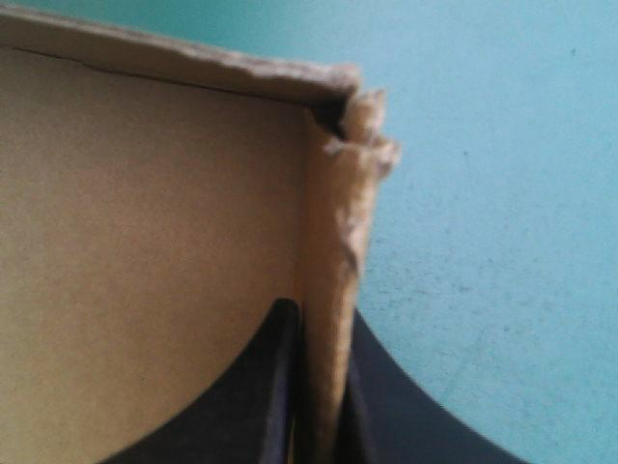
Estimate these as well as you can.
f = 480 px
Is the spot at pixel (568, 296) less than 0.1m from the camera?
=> nope
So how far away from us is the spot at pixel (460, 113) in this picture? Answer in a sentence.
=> The spot at pixel (460, 113) has a depth from the camera of 0.240m.
